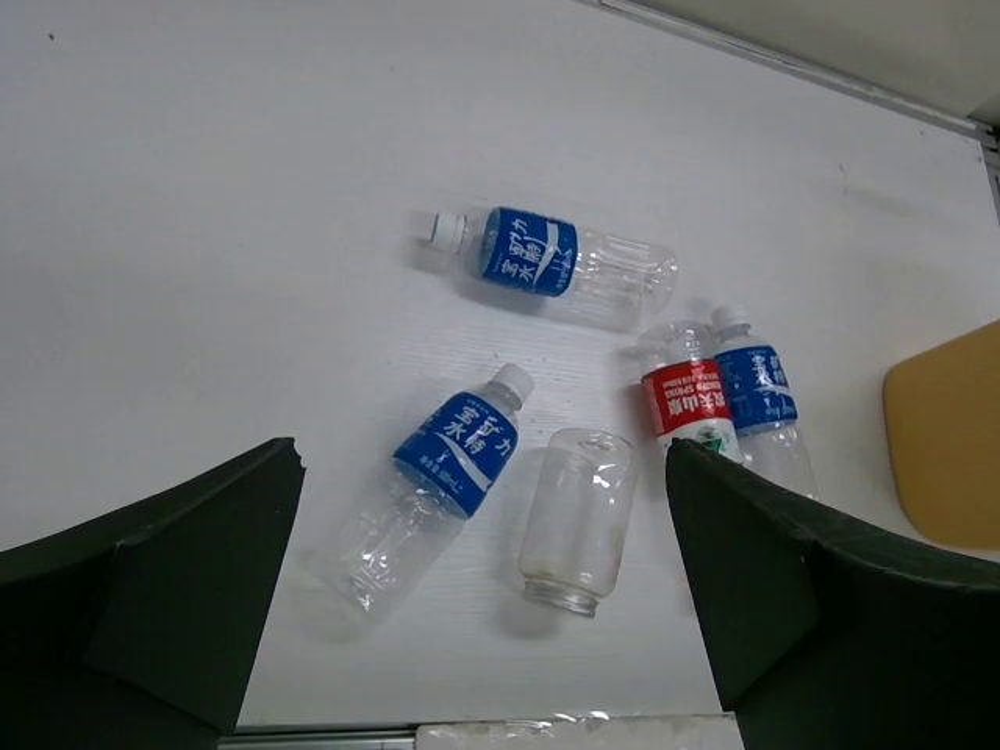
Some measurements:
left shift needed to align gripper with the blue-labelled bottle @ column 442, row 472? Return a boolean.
true
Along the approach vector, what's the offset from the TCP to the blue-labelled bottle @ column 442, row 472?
0.133 m from the fingertips.
